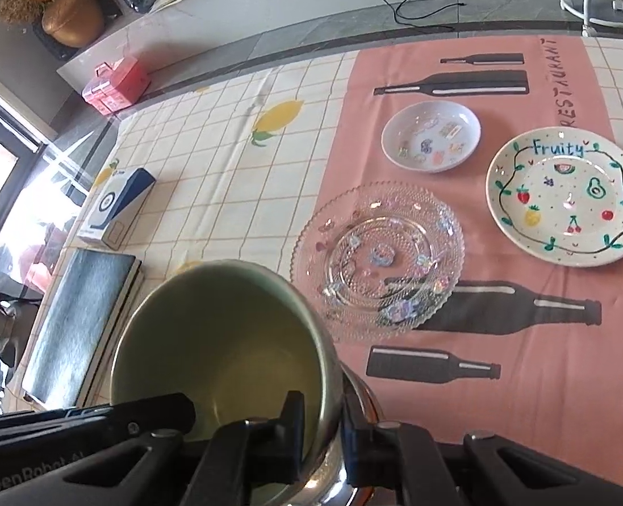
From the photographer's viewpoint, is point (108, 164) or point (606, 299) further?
point (108, 164)

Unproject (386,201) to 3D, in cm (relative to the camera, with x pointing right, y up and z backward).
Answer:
(6.6, 4.7, -37.4)

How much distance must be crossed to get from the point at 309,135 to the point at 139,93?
163.5 centimetres

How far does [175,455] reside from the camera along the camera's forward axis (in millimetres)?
77

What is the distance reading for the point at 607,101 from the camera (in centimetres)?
33.4

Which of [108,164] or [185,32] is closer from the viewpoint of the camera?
[108,164]

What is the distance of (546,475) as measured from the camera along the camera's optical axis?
6.3 cm

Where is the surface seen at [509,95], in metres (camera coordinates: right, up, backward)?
(0.201, 0.168, -0.385)

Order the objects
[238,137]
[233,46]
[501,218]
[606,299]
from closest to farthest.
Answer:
[606,299] < [501,218] < [238,137] < [233,46]

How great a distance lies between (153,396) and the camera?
15.4 centimetres

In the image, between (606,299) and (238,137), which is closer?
(606,299)

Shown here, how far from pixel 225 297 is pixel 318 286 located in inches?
8.12

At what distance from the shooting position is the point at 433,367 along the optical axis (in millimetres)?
288

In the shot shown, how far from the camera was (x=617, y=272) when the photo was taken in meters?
0.262

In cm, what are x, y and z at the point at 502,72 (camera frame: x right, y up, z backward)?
(20.5, 20.4, -40.5)

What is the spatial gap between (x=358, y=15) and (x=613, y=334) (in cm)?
143.6

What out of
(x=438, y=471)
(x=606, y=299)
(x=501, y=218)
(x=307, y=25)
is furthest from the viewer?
(x=307, y=25)

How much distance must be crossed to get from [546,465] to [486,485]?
14mm

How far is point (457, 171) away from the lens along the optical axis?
365 millimetres

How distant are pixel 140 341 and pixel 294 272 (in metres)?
0.230

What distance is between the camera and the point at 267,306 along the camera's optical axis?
0.155 m

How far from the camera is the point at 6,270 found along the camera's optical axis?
5.982 ft

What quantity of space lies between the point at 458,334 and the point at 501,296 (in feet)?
0.146
